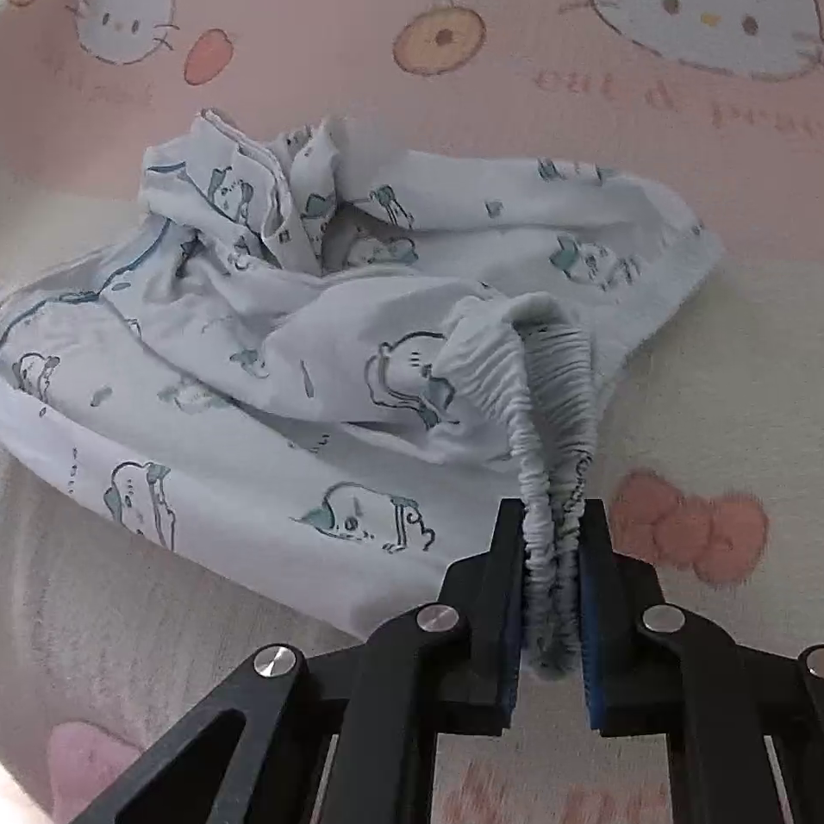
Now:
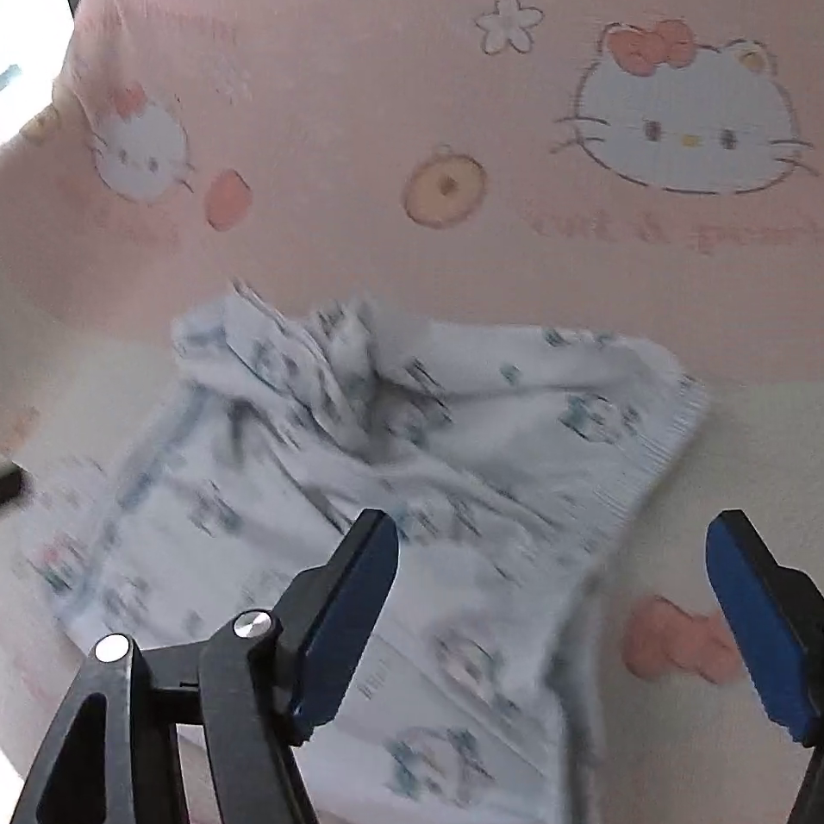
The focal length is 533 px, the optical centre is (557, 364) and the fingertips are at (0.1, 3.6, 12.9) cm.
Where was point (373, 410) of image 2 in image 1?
[331, 240]
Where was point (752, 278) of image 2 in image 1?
[769, 155]
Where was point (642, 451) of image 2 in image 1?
[640, 298]
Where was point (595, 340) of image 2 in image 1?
[595, 174]
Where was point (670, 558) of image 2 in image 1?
[664, 427]
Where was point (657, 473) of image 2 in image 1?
[656, 323]
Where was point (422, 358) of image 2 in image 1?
[395, 184]
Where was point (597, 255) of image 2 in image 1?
[600, 115]
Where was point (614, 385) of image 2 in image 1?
[612, 229]
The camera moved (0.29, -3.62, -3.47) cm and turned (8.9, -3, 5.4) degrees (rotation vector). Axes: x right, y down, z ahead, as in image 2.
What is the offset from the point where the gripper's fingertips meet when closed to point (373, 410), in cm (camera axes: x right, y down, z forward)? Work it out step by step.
Match in image 1: (331, 240)
Lens distortion: too large to triangulate
Estimated depth ≈ 26.9 cm
Right of the camera ≈ -9.7 cm
Down from the camera ≈ 2.5 cm
Offset = (right, down, depth) − fingertips = (-9.7, 2.5, 26.9) − (0.1, 3.6, 12.9) = (-9.8, -1.1, 14.0) cm
Is that point where the fingertips would close? no
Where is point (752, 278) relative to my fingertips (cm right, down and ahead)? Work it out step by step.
Match in image 1: (769, 155)
Lens distortion: too large to triangulate
Estimated depth ≈ 31.1 cm
Right of the camera ≈ 12.1 cm
Down from the camera ≈ -5.3 cm
Offset = (right, down, depth) − fingertips = (12.1, -5.3, 31.1) − (0.1, 3.6, 12.9) = (12.0, -8.9, 18.2) cm
Is that point where the fingertips would close? no
